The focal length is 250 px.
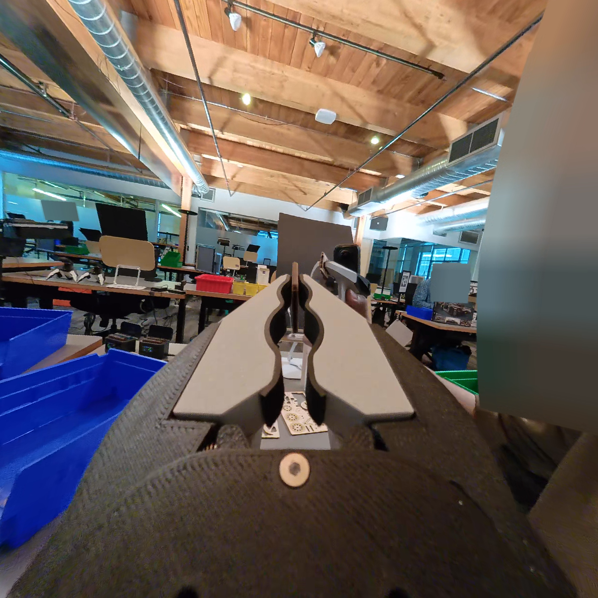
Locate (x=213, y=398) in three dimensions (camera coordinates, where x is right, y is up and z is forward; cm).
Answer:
(-2.3, -2.7, 6.8)

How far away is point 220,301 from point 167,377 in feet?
7.014

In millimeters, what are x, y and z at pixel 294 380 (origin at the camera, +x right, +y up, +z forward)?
(-13, -247, 761)

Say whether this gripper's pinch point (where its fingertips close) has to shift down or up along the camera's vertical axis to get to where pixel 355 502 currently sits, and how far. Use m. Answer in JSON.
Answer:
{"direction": "down", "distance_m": 0.052}

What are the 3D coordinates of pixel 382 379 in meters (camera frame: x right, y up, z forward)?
(0.025, -0.024, 0.073)

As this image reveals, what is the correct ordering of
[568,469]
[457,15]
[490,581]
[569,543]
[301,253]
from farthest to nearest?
[457,15] → [301,253] → [568,469] → [569,543] → [490,581]

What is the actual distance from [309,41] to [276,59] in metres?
0.659

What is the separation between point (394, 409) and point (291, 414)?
22.41 inches

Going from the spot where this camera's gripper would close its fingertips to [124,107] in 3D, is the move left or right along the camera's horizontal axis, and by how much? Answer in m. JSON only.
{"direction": "left", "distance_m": 2.357}

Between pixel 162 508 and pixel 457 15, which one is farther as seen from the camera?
pixel 457 15

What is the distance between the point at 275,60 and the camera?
9.848 feet

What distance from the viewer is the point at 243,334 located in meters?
0.090

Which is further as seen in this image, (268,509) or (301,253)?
(301,253)

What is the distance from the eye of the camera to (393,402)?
68 millimetres

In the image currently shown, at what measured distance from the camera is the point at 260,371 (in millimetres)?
76

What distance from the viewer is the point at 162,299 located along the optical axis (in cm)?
198.7

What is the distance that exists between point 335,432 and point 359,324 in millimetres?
38

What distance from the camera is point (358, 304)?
1.126 feet

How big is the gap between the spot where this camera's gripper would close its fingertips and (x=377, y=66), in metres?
3.909

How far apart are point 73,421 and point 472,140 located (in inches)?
155.51

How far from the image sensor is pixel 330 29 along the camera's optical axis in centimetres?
252.1

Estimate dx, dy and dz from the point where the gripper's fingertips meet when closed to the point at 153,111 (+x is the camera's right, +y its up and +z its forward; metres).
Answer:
(-1.738, 2.229, 2.842)

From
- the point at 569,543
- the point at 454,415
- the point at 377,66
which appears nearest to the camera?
the point at 454,415

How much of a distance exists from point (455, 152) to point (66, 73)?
4.450m

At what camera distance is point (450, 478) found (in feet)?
0.172

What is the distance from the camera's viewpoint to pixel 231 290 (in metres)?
2.103

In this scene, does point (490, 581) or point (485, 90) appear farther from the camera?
point (485, 90)
